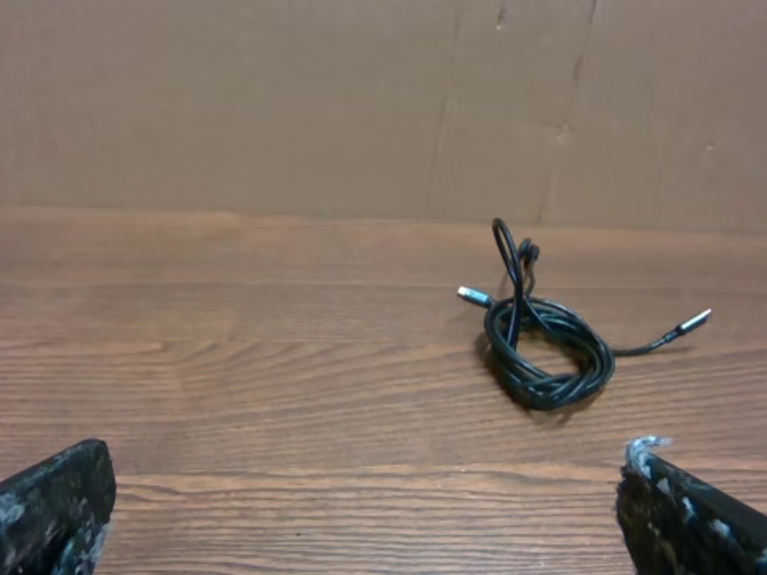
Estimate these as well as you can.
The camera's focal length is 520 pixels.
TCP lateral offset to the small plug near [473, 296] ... Right by 91 mm.
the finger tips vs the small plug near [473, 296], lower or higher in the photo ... Lower.
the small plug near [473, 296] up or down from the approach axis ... Down.
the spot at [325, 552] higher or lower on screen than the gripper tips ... Lower.
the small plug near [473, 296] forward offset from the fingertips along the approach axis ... 355 mm.
